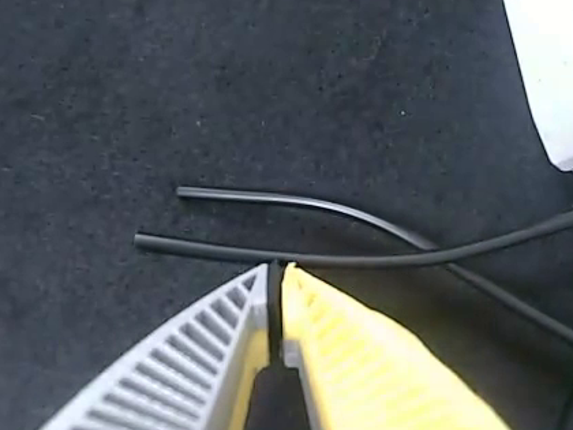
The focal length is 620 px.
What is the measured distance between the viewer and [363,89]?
14.7 centimetres

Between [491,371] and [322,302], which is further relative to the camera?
[491,371]

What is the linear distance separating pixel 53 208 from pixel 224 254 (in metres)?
0.041

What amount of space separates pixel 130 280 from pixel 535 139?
0.329ft

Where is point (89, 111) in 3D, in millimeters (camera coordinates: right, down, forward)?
(-46, -25, 147)

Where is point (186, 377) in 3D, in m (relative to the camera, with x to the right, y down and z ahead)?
(-0.015, 0.025, 0.096)

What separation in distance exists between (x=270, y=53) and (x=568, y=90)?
0.221 feet

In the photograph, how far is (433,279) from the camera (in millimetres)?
142

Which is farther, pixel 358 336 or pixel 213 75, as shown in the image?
pixel 213 75

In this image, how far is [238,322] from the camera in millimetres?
111

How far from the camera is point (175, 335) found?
105 mm

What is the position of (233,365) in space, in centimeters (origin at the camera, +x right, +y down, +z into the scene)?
(-0.9, 2.4, 10.3)

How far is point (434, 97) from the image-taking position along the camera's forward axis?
147mm

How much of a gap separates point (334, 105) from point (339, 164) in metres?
0.014

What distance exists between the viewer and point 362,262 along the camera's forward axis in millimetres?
140

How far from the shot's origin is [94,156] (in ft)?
0.478

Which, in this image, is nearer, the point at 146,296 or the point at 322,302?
the point at 322,302

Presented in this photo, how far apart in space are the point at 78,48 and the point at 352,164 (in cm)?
7.1

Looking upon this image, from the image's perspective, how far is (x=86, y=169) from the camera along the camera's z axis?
145 millimetres

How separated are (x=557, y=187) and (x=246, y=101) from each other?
76 millimetres

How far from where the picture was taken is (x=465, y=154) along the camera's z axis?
0.146m
